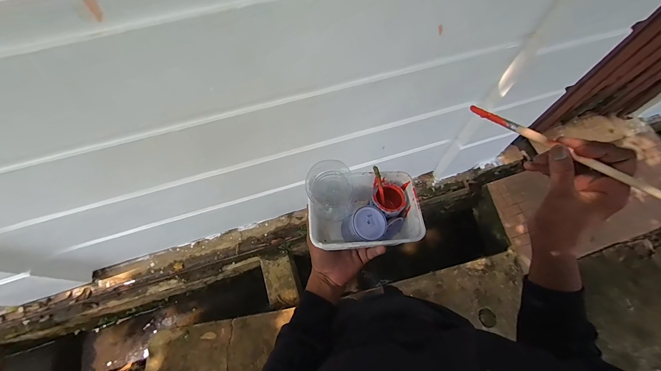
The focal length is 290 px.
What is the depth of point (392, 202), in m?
0.465
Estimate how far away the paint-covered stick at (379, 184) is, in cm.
47.5
